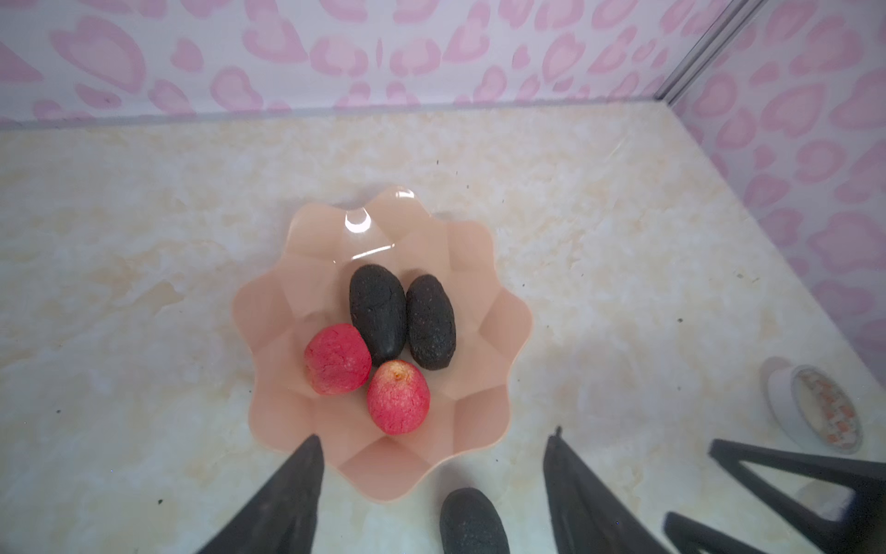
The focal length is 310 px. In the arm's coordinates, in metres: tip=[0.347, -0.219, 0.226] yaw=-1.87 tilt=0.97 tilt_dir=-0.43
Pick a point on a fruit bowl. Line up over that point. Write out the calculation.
Fruit bowl: at (336, 230)
Where the gripper would land: (387, 456)
Error right in the image ≈ -0.063 m
Error up in the image ≈ 0.186 m
Image right, in the arm's axes = (cos(yaw), sin(yaw)) = (cos(-1.87), sin(-1.87)) = (-0.295, -0.956)
Image up, in the arm's axes = (-sin(yaw), cos(yaw)) = (0.956, -0.295)
Move = error right × image right + error up × image up = -0.063 × (-0.295, -0.956) + 0.186 × (0.956, -0.295) = (0.196, 0.005) m
New position = tip + move = (0.347, -0.219) + (0.196, 0.005) = (0.543, -0.214) m
Length of the move = √(0.196² + 0.005²) = 0.196 m
Lined up before moving (within 0.02 m)? 0.196 ≥ 0.02, so no
